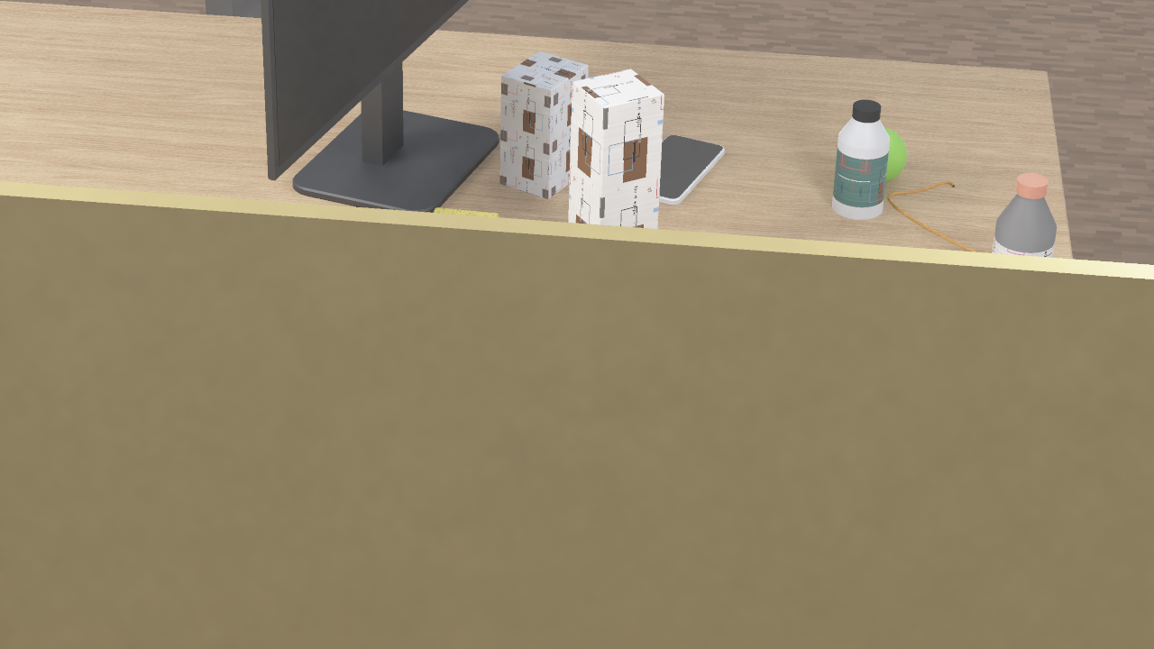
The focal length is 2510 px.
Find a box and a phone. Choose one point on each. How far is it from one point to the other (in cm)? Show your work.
Box: at (537, 123), depth ~ 270.1 cm
Phone: at (684, 166), depth ~ 279.8 cm
Offset in the image plane ~ 16.7 cm
Depth offset = 279.8 - 270.1 = 9.7 cm
Straight-line distance = sqrt(offset in the image plane**2 + depth offset**2) = sqrt(16.7**2 + 9.7**2) = 19.3 cm
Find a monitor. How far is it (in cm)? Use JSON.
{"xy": [346, 71], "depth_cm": 260.4}
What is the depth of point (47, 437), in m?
1.859
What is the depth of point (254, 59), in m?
3.024
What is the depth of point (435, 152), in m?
2.805
